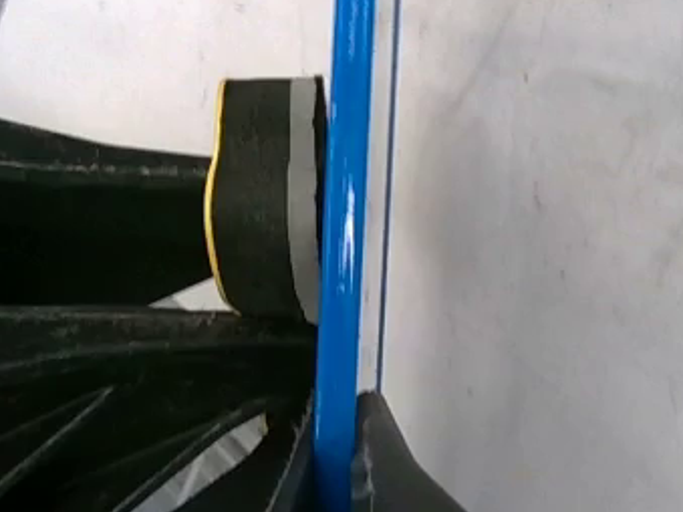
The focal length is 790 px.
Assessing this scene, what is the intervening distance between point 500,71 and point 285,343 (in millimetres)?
258

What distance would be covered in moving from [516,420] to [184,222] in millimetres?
212

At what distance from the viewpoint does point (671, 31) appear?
1.009 ft

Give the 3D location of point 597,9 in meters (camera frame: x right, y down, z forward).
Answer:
(0.106, -0.101, 0.330)

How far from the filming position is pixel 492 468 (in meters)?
0.331

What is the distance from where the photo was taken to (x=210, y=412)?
14.5 cm

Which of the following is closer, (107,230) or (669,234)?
(107,230)

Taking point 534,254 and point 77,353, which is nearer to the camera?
point 77,353

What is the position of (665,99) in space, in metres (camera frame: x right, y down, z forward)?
(0.125, -0.060, 0.305)

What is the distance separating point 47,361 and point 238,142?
0.045m

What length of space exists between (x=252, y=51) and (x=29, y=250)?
0.333 m

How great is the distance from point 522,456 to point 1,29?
60.5 centimetres

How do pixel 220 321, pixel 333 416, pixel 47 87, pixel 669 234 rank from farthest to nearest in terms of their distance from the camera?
1. pixel 47 87
2. pixel 669 234
3. pixel 220 321
4. pixel 333 416

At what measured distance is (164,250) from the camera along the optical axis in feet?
0.545

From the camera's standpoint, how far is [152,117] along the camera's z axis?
0.536 m

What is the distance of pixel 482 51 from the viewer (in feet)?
1.200

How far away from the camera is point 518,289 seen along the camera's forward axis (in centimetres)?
33.6

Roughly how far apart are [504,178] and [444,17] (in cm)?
8.9

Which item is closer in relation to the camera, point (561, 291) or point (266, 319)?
point (266, 319)

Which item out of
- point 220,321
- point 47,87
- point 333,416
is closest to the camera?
point 333,416

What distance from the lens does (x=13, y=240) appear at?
16.0 centimetres

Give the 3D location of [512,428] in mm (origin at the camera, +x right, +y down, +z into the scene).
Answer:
(73, 73, 328)

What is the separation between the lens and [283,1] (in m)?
0.463
